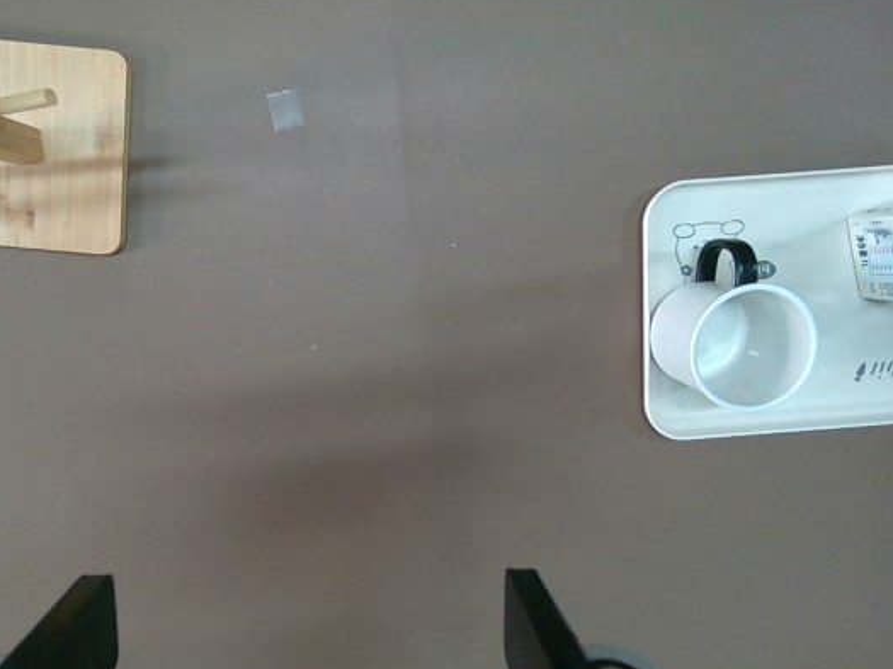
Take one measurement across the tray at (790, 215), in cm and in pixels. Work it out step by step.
Real size ~ 21.9 cm
Edge pixels: (768, 176), (768, 433)
Size in pixels = 433 - 176 = 257 px
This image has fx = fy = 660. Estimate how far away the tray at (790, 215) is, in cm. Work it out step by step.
Distance = focal length * real size / size in pixels = 660 * 21.9 / 257 = 56.2 cm
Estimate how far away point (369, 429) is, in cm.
56.6
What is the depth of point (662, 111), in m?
0.530
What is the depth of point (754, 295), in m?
0.496
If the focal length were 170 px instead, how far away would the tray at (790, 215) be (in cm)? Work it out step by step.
Distance = focal length * real size / size in pixels = 170 * 21.9 / 257 = 14.5 cm
